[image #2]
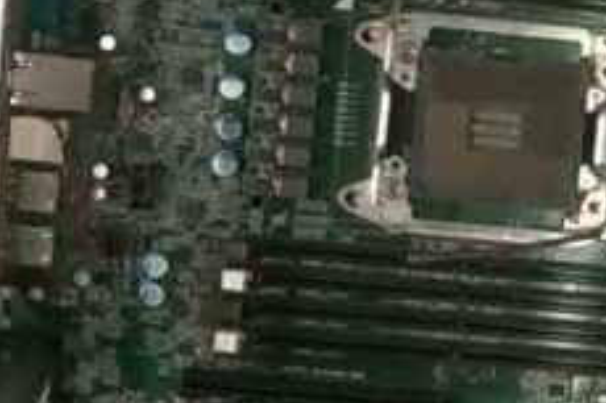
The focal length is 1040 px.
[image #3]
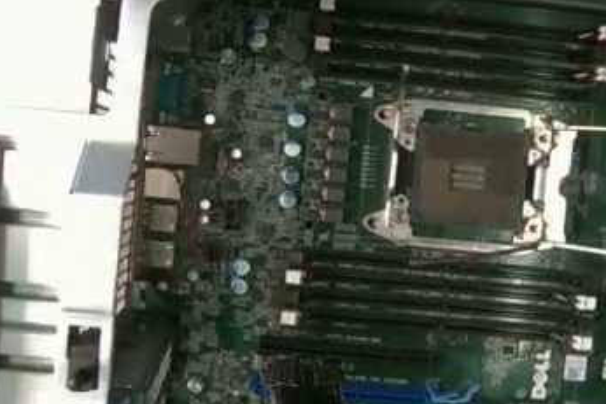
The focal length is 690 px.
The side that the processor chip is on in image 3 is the right.
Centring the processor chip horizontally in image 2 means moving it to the left.
